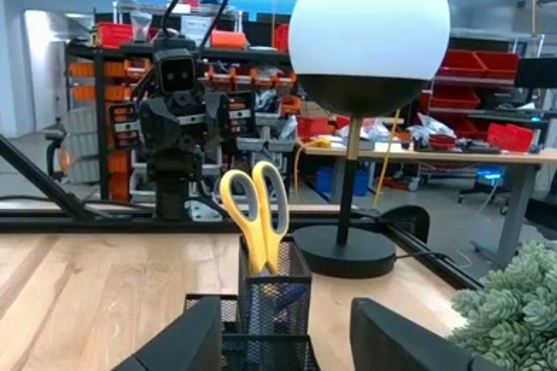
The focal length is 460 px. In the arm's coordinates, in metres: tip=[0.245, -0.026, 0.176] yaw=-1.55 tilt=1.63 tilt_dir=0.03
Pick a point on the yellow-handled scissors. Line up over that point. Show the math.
Yellow-handled scissors: at (263, 235)
Going straight down, the gripper lands: below the image
Gap right in the image ≈ 0.011 m
Gap up in the image ≈ 0.279 m
Image right, in the arm's axes = (cos(yaw), sin(yaw)) = (cos(-1.55), sin(-1.55)) = (0.021, -1.000)
Image up, in the arm's axes = (-sin(yaw), cos(yaw)) = (1.000, 0.021)
Move = gap right * image right + gap up * image up = 0.011 * (0.021, -1.000) + 0.279 * (1.000, 0.021) = (0.279, -0.005) m
New position = tip + move = (0.245, -0.026) + (0.279, -0.005) = (0.524, -0.031) m
Length of the move = sqrt(0.279^2 + (-0.005)^2) = 0.279 m
Lined up already (within 0.02 m)? 0.279 >= 0.02, so no
